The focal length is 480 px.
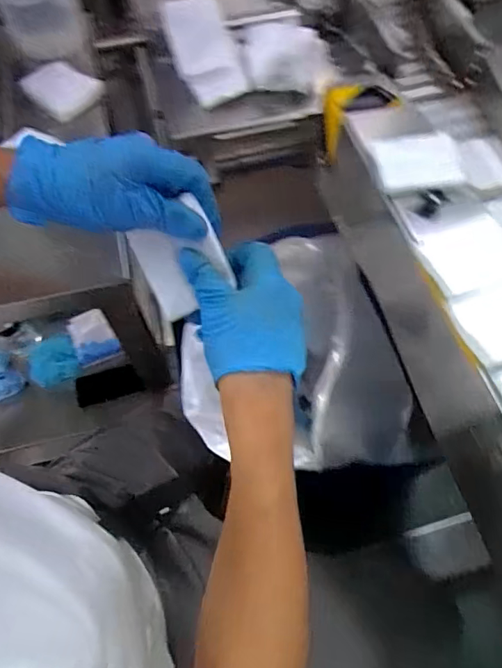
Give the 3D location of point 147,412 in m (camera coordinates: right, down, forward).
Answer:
(-0.156, 0.118, 0.734)

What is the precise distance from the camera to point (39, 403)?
99.4 centimetres

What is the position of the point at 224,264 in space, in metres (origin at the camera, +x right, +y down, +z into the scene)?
(-0.021, -0.058, 0.399)

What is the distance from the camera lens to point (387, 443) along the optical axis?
0.860 meters

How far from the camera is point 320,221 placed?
0.809m

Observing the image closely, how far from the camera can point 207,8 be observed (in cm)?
57.4

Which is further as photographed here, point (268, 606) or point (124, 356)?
point (124, 356)

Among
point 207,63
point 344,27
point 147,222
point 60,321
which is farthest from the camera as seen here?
point 60,321

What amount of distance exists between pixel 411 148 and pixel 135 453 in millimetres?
526

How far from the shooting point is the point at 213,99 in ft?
2.052

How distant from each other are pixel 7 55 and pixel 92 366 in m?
0.569

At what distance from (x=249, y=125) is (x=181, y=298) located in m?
0.337

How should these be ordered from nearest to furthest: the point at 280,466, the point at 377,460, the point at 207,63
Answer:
the point at 280,466, the point at 207,63, the point at 377,460

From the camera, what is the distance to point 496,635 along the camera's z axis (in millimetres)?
999

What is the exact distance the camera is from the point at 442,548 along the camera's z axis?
1.065 meters

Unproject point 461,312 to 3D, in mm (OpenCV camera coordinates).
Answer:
(194, -20, 446)

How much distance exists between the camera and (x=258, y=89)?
625 millimetres

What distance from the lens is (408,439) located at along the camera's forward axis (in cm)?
86.1

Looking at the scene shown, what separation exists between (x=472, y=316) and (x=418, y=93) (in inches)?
15.77

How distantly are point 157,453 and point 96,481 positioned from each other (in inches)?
3.91

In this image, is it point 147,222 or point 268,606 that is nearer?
point 268,606

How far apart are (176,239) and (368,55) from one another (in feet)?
1.661
